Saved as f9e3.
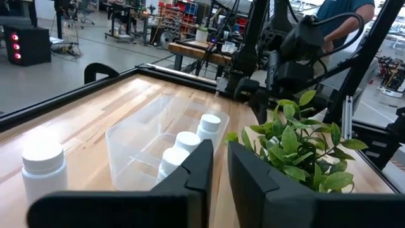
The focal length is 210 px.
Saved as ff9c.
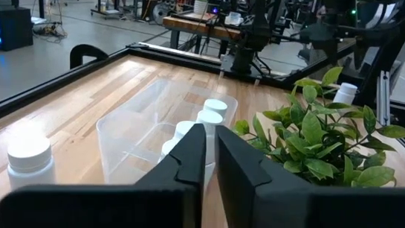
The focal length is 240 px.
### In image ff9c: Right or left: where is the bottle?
left

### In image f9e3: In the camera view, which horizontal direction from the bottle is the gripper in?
right

